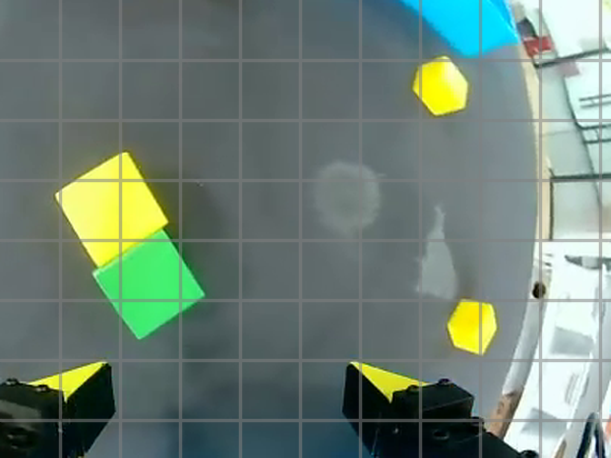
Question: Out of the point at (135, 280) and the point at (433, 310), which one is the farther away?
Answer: The point at (433, 310).

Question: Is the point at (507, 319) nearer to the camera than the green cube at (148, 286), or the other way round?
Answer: The green cube at (148, 286).

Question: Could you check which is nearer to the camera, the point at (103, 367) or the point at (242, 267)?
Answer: The point at (103, 367).

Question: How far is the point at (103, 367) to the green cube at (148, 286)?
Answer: 3.2 cm.

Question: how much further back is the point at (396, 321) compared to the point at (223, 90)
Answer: 5.0 cm.

